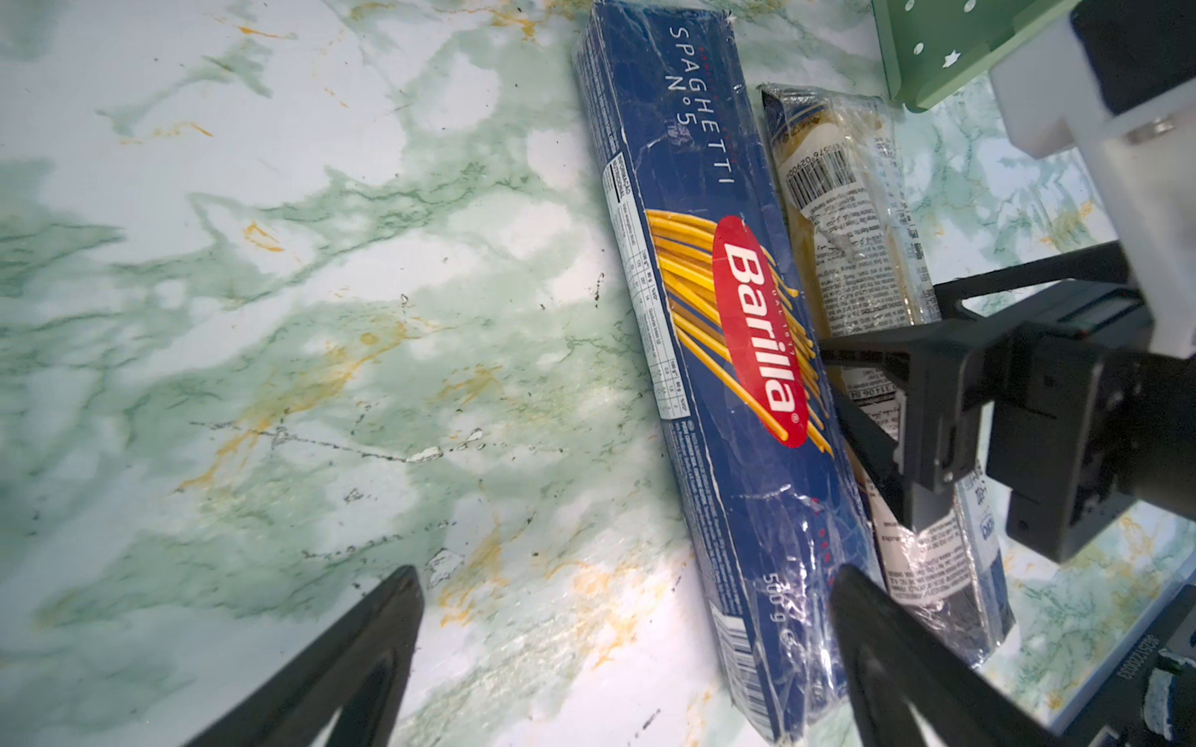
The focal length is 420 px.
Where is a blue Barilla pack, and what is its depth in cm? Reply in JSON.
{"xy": [757, 449], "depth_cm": 15.3}
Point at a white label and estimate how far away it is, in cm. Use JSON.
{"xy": [616, 182], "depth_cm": 16.8}
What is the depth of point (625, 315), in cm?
18.5
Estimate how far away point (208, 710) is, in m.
0.119
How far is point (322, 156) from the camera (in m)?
0.151
